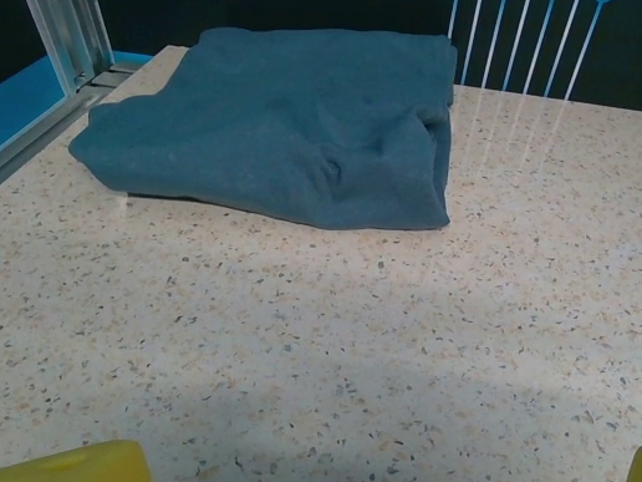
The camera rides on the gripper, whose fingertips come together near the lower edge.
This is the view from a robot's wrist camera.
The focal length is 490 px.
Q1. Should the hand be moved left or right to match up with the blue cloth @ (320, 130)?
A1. left

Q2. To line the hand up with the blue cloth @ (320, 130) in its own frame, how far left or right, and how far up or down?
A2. 36 mm left, 32 mm up

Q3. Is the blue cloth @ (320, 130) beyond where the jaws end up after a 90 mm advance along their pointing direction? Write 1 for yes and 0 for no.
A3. 1

